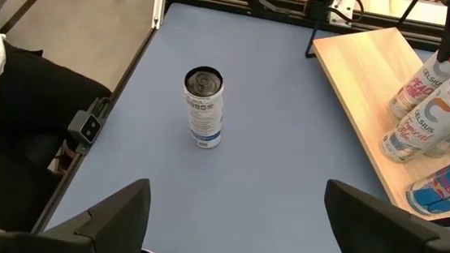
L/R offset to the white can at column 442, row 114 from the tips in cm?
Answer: right: 26.6 cm
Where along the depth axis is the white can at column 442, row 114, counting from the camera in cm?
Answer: 32.2 cm
